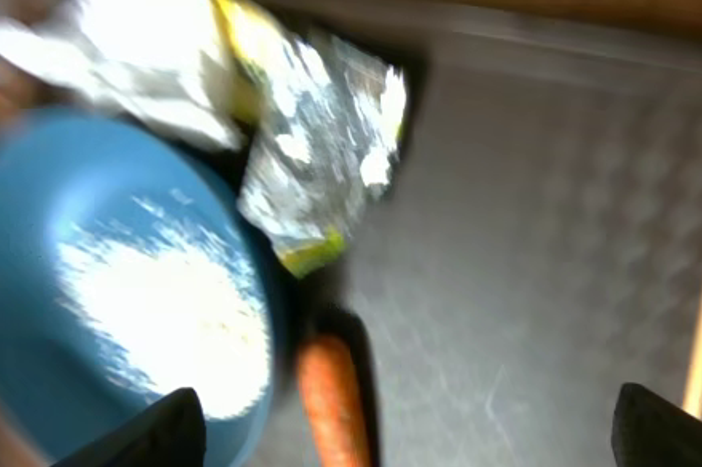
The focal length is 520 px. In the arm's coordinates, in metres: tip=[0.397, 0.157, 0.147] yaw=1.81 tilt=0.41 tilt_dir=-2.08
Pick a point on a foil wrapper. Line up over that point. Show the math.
Foil wrapper: pixel (325, 147)
Where the gripper would land: (499, 271)
Gap right in the image ~ -0.075 m
Gap up in the image ~ 0.054 m
Image right, in the arm's axes = (cos(yaw), sin(yaw)) = (cos(1.81), sin(1.81)) = (-0.237, 0.972)
Image up, in the arm's axes = (-sin(yaw), cos(yaw)) = (-0.972, -0.237)
Move = gap right * image right + gap up * image up = -0.075 * (-0.237, 0.972) + 0.054 * (-0.972, -0.237) = (-0.035, -0.086) m
Target = tip + move = (0.397, 0.157) + (-0.035, -0.086) = (0.362, 0.071) m
Length of the move = sqrt((-0.035)**2 + (-0.086)**2) = 0.093 m
Already lined up (within 0.02 m)? 0.093 >= 0.02, so no
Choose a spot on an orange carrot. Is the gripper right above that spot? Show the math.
Orange carrot: pixel (328, 386)
Where the gripper would land: (499, 271)
Gap right in the image ~ -0.076 m
Gap up in the image ~ -0.058 m
Image right, in the arm's axes = (cos(yaw), sin(yaw)) = (cos(1.81), sin(1.81)) = (-0.237, 0.972)
Image up, in the arm's axes = (-sin(yaw), cos(yaw)) = (-0.972, -0.237)
Move = gap right * image right + gap up * image up = -0.076 * (-0.237, 0.972) + (-0.058) * (-0.972, -0.237) = (0.074, -0.060) m
Target = tip + move = (0.397, 0.157) + (0.074, -0.060) = (0.471, 0.097) m
Length of the move = sqrt(0.074**2 + (-0.060)**2) = 0.095 m
Lined up (within 0.02 m)? 0.095 >= 0.02, so no
